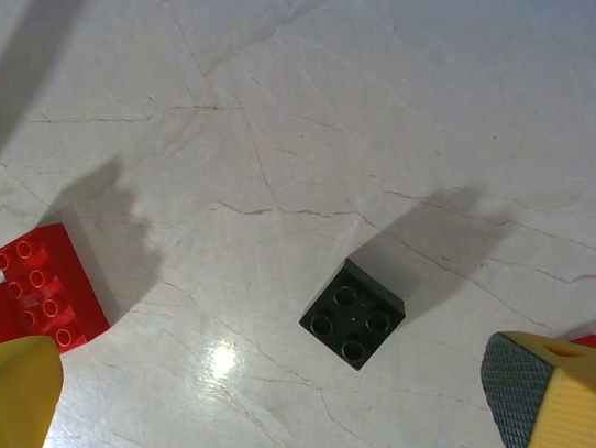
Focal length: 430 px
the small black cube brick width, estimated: 32 mm
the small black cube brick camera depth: 178 mm
